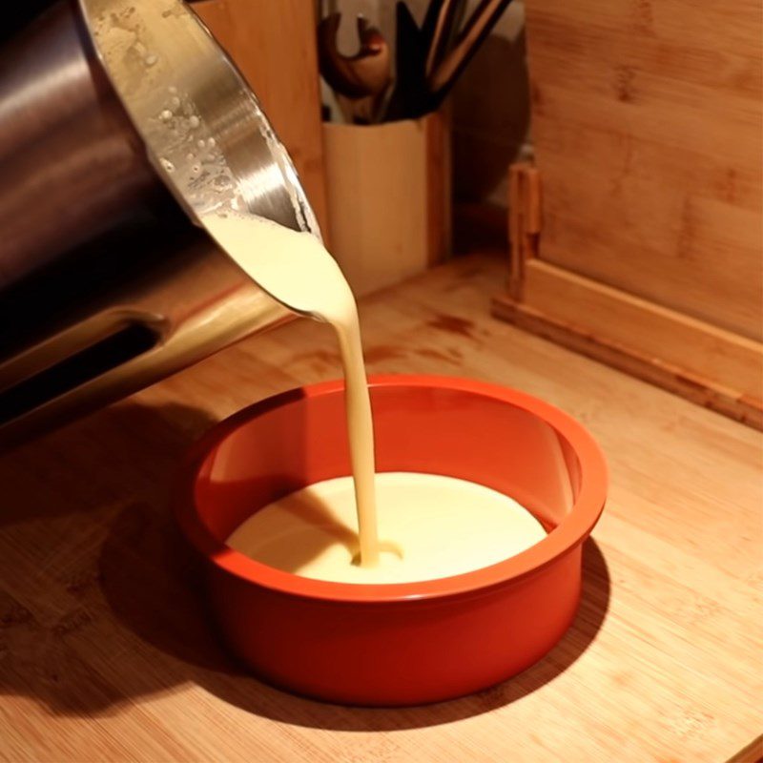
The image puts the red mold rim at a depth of 33.2 inches.
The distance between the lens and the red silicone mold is 33.4 inches.
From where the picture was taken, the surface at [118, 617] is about 37.6 inches away.
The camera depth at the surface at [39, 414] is 34.6 inches.
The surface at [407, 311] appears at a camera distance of 50.1 inches.
